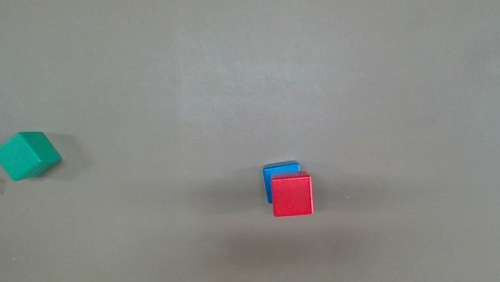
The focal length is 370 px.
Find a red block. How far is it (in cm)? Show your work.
Location: (293, 192)
Opposite edges: (290, 173), (293, 215)
Size in the image = √((293 - 290)² + (215 - 173)²) = 42 px
True size ≈ 5.1 cm
Distance = focal length × true size / size in the image = 370 × 5.1 / 42 = 44.9 cm
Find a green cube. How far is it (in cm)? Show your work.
Location: (28, 154)
Opposite edges: (13, 137), (40, 174)
Size in the image = √((40 - 13)² + (174 - 137)²) = 46 px
True size ≈ 6.2 cm
Distance = focal length × true size / size in the image = 370 × 6.2 / 46 = 49.9 cm
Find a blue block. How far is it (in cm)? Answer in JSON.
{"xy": [282, 167], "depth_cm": 50.7}
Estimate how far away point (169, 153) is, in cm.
54.3
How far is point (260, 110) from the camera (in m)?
0.537
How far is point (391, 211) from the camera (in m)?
0.561
